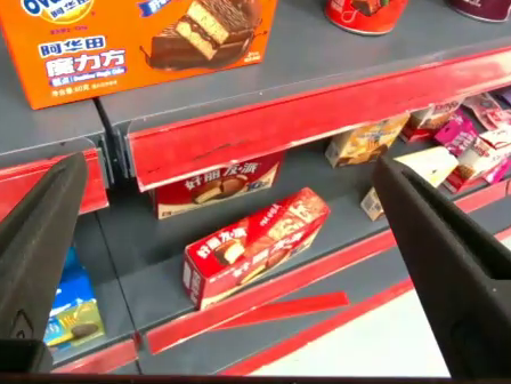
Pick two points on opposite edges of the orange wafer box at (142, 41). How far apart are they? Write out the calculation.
Real size ≈ 17.5 cm
Endpoints: (6, 41), (267, 41)
Size in pixels = 267 − 6 = 261 px
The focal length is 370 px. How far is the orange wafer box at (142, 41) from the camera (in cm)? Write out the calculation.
Depth = focal length × real size ÷ size in pixels = 370 × 17.5 ÷ 261 = 24.8 cm
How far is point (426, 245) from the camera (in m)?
0.095
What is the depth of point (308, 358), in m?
1.086
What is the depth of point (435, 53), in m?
0.333
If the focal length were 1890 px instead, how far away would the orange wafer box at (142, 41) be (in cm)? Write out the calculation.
Depth = focal length × real size ÷ size in pixels = 1890 × 17.5 ÷ 261 = 126.7 cm
